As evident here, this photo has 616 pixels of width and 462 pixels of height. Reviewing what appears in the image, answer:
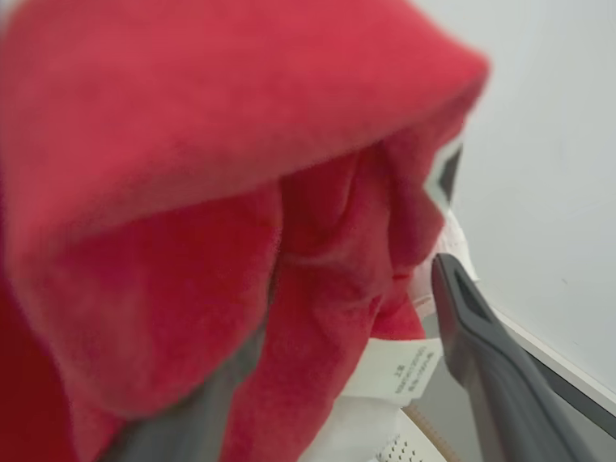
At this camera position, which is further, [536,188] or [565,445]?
[536,188]

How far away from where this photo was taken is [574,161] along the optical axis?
0.47 meters

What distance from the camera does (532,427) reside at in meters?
0.06

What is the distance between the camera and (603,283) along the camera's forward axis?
0.48 metres

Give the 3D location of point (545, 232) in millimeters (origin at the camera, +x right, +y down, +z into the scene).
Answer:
(342, 2, 537)

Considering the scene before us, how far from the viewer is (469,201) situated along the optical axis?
63.6 cm

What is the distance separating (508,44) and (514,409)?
56.1 centimetres

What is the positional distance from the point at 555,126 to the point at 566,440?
530 mm

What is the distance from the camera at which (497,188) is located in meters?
0.58

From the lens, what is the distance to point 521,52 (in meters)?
0.48

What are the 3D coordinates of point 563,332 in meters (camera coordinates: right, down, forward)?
(0.392, 0.157, 0.562)

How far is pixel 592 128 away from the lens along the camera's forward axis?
1.433 ft

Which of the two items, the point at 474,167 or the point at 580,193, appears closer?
the point at 580,193

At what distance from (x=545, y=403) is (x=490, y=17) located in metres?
0.58

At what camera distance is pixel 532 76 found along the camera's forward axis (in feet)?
1.58

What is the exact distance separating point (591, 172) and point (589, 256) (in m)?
0.12

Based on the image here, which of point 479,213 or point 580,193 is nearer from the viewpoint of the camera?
point 580,193

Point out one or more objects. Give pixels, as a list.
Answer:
- basket (426, 457)
